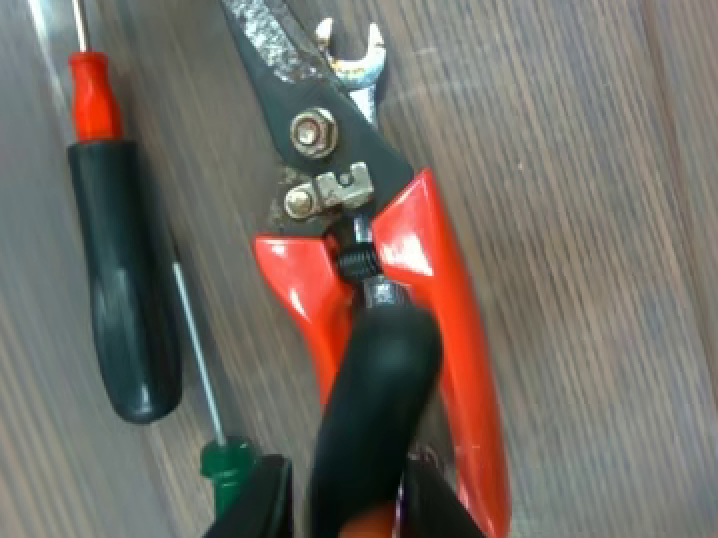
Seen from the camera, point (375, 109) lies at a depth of 17.4 centimetres.
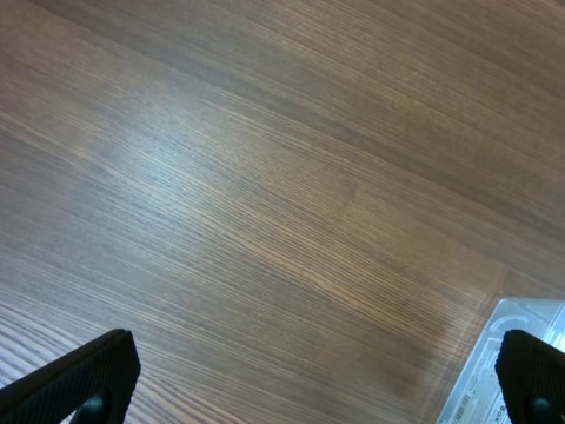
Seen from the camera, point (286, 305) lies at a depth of 33.1 centimetres.
